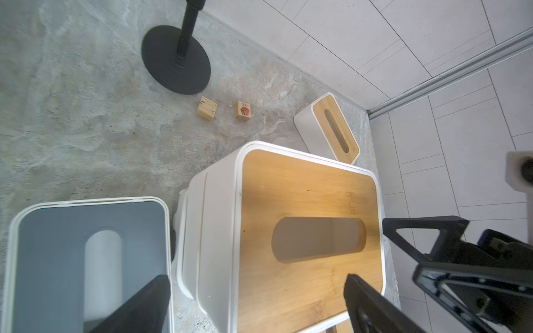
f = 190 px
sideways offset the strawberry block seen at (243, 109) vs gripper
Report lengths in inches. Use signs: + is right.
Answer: -1.2
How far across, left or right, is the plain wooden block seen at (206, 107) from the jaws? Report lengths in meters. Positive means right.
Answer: -0.092
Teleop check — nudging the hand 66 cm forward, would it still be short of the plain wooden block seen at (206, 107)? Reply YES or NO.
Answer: NO
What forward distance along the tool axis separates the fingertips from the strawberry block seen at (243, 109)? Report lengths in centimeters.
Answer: 32.4
